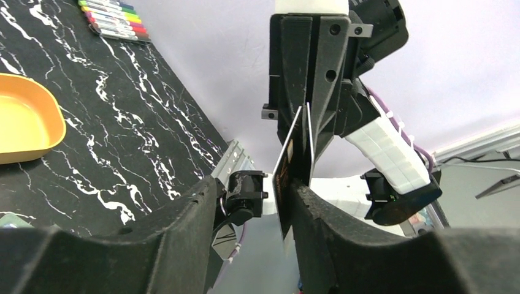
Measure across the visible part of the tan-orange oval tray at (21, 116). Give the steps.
Actual size ≈ 10.4 cm
Edge pixels: (33, 79), (33, 160)
Size in the image = 160 - 79 = 81 px
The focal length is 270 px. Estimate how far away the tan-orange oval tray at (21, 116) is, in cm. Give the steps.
Distance from the camera = focal length × actual size / size in the image = 270 × 10.4 / 81 = 34.7 cm
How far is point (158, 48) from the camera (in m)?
0.669
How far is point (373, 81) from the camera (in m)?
0.625
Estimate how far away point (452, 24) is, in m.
0.538
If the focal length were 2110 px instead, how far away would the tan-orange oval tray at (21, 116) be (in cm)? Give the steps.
Distance from the camera = focal length × actual size / size in the image = 2110 × 10.4 / 81 = 270.9 cm
